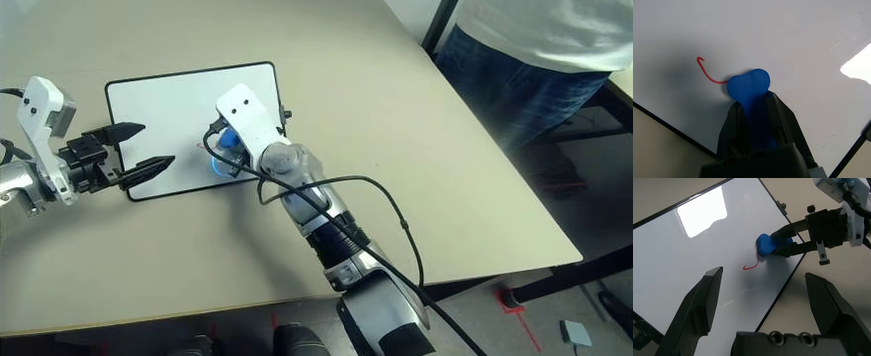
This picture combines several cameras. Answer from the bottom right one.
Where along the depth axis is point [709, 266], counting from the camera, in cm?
21.8 cm

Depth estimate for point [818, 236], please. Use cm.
21.9 cm

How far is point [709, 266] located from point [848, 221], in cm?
19.9 cm

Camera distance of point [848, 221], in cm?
19.0 cm

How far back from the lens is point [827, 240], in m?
0.216 m

